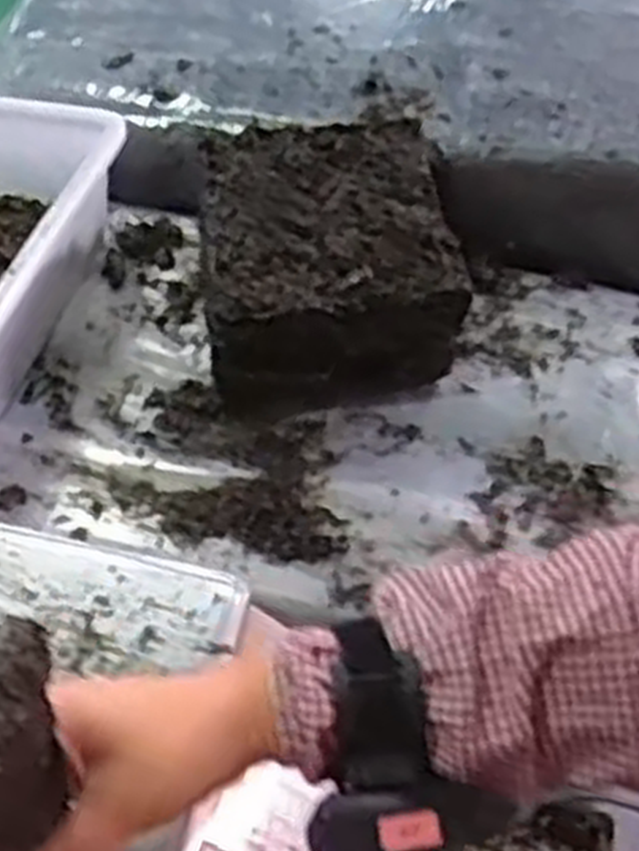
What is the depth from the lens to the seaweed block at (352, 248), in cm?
89.3
